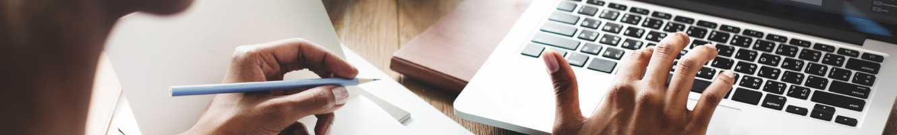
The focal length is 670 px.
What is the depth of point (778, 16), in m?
0.701
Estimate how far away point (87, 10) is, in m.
0.563
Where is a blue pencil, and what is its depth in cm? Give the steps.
Location: (264, 86)
Edges: (168, 90), (378, 79)
Size in pixels = √((378 − 168)² + (90 − 79)²) = 210 px
Real size ≈ 16.5 cm
Distance = focal length × real size ÷ size in pixels = 670 × 16.5 ÷ 210 = 52.6 cm
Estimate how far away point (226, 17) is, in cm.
61.9
